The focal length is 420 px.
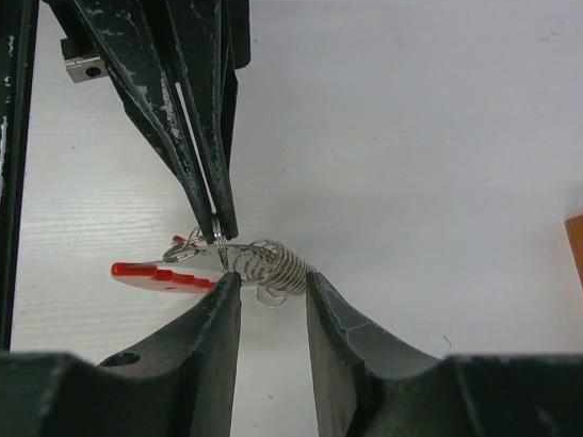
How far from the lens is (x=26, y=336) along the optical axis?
268mm

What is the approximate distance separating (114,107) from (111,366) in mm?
295

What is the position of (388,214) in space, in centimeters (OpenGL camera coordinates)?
(7.5, 0.3, -32.7)

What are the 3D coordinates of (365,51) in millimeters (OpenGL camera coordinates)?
(63, 143, -364)

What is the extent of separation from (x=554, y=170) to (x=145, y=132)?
340 millimetres

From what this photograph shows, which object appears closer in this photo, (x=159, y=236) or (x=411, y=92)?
(x=159, y=236)

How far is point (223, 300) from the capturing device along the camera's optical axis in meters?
0.111

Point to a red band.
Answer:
[158, 276]

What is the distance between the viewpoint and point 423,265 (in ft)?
1.052

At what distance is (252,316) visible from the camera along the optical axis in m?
0.292

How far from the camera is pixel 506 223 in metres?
0.340

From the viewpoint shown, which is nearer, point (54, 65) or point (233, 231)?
point (233, 231)

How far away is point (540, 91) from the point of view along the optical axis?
14.96 inches

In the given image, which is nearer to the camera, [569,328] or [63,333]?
[63,333]

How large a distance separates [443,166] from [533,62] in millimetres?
145

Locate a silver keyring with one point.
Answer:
(271, 266)

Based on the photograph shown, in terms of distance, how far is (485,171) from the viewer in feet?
1.149

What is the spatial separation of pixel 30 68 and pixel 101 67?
7.66 inches

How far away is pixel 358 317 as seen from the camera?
0.099 metres
